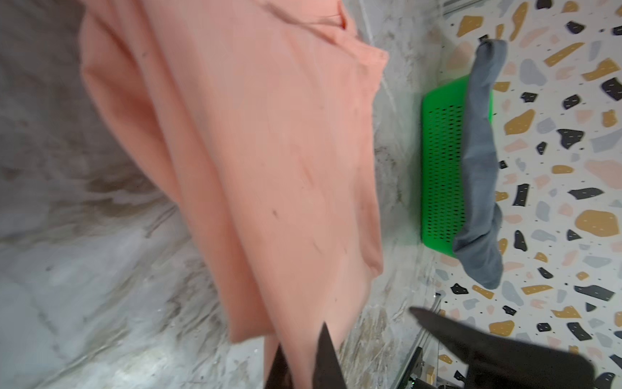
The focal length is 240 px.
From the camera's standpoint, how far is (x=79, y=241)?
0.108 meters

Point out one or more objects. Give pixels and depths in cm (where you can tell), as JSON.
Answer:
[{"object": "green perforated basket", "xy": [443, 159], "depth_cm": 45.1}, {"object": "cloth", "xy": [247, 140]}]

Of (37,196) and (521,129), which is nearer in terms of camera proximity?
(37,196)

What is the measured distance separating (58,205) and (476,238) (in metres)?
0.507

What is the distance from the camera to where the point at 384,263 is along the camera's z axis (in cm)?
38.3

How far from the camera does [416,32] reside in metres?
0.435

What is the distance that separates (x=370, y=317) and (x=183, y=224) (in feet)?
1.009

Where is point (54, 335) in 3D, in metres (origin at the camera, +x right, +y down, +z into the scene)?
(-0.112, 0.057, 0.104)

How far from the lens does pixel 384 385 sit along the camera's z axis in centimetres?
42.0

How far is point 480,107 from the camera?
14.98 inches

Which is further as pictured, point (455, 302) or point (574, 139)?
point (455, 302)

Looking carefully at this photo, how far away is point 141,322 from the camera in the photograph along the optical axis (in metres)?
0.129

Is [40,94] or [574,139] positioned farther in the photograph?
[574,139]

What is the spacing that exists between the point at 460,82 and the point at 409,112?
92 mm

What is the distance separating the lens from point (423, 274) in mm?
569

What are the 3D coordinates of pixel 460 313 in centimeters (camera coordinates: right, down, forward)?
(44.9, 33.5, 72.9)

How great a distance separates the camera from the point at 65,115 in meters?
0.103

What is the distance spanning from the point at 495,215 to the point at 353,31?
379 mm
